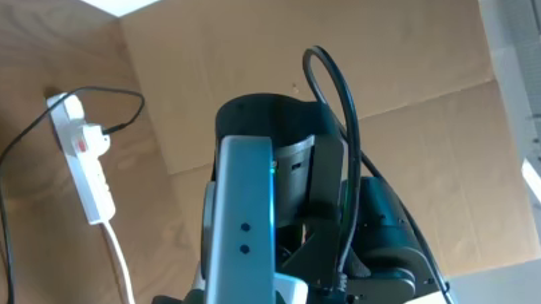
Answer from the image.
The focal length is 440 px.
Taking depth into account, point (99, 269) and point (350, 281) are 51.5 cm apart.
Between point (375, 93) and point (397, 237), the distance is 76.0 cm.
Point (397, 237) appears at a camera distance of 27.4 cm.
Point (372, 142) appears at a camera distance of 100.9 cm.
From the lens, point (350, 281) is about 25.6 cm away.
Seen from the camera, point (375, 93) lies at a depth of 99.6 cm.
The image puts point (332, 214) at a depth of 26.2 cm.
